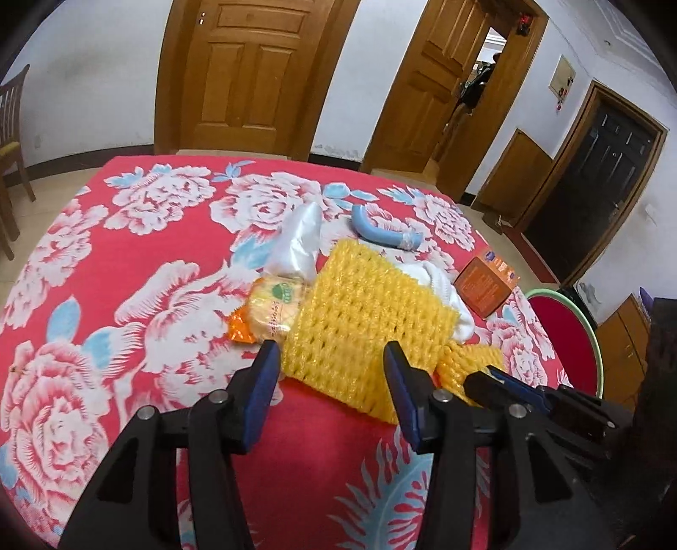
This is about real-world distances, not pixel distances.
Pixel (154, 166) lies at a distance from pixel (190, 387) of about 10.8 inches.
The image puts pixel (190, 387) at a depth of 4.4 inches.
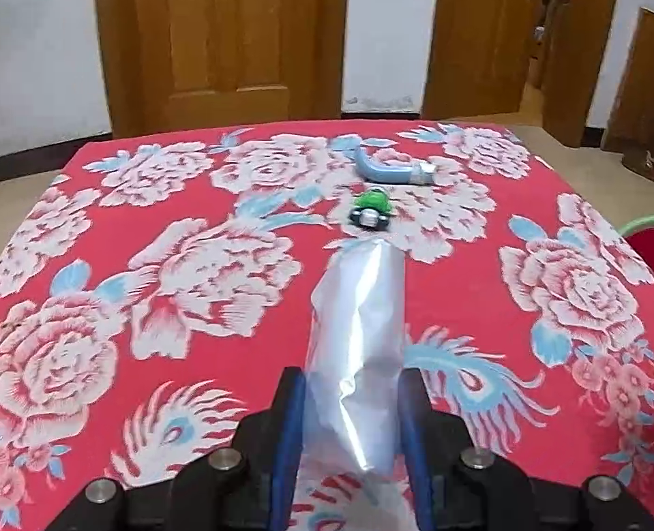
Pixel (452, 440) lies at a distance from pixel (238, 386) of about 5.6 inches.
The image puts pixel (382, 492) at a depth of 6.2 inches.
